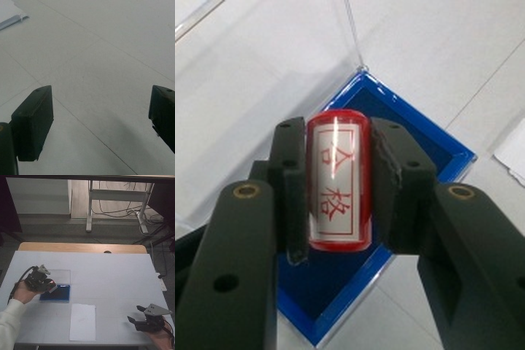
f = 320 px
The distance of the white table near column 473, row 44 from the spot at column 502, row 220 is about 7.1 inches.
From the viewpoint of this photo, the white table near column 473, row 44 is 8.7 inches away.
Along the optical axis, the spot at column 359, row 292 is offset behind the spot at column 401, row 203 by 2.9 inches.
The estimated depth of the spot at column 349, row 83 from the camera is 7.3 inches.
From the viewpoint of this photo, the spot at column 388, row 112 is 7.4 inches away.
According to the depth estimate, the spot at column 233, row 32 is 8.3 inches from the camera.
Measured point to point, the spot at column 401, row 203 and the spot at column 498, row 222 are 0.9 inches apart.
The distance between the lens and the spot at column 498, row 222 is 2.9 inches.
